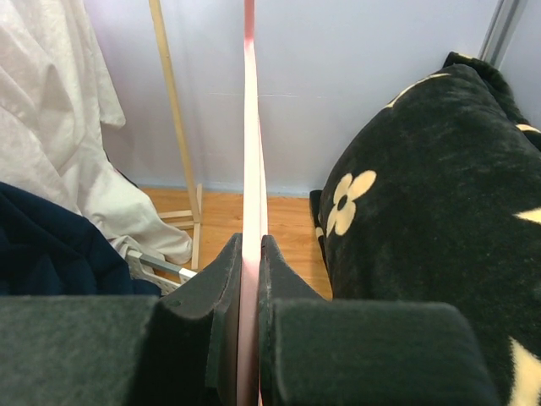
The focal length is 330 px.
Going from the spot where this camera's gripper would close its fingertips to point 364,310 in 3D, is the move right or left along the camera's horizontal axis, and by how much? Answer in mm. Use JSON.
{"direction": "right", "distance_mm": 16}

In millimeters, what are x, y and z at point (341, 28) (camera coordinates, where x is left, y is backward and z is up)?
(-133, -594, 314)

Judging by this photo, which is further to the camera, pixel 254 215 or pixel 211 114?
pixel 211 114

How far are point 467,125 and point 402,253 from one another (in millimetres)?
191

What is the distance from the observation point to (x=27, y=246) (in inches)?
12.76

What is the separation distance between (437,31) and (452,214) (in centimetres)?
44.4

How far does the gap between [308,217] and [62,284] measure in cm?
49.7

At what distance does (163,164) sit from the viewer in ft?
2.73

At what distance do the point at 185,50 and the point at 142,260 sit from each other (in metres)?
0.42

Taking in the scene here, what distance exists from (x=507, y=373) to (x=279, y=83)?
0.60 m

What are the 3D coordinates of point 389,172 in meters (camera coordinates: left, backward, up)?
(-0.146, -0.396, 0.035)

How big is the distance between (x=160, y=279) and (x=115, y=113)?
0.37m

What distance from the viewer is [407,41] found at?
59.2cm

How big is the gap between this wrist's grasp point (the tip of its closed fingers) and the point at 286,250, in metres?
0.52

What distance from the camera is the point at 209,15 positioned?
610mm

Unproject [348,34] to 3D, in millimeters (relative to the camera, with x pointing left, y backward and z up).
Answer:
(-148, -598, 305)

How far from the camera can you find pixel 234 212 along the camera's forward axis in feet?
2.47

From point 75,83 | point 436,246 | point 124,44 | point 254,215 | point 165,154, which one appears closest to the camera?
point 254,215

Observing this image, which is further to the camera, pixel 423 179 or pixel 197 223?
pixel 197 223

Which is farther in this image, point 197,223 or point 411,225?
point 197,223

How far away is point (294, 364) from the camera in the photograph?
0.03m

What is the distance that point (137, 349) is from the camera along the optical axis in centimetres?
3.2

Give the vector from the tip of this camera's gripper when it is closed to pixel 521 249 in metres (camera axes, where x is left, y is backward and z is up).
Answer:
(-0.191, -0.087, -0.016)

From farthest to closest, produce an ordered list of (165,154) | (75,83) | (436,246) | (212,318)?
(165,154) > (75,83) > (436,246) > (212,318)

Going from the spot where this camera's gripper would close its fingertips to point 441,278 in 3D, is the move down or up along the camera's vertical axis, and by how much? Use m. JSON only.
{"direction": "down", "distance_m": 0.042}

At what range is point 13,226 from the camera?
313 mm

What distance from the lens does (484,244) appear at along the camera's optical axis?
252 mm
